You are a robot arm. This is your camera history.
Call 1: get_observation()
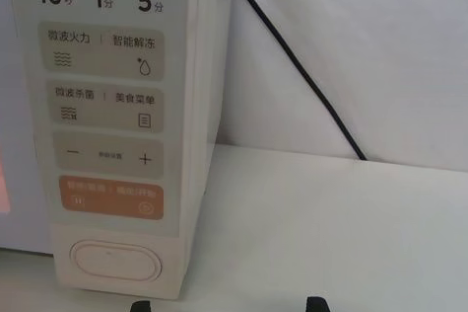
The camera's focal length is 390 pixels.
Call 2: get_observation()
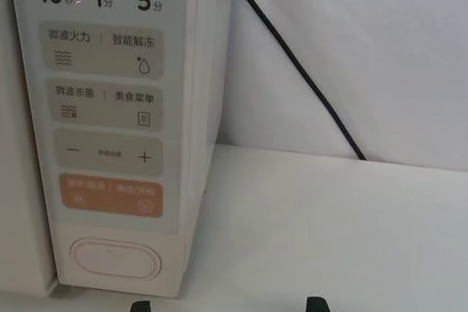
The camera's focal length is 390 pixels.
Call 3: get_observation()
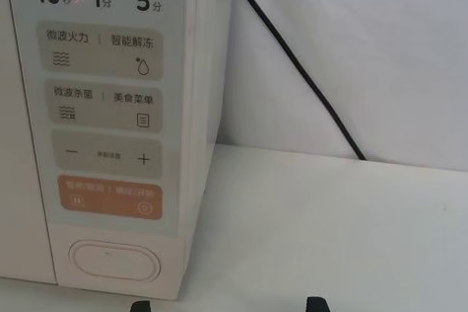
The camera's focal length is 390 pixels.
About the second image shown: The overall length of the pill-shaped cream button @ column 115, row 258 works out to 6 cm.
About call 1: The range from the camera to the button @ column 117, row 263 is 24 cm.
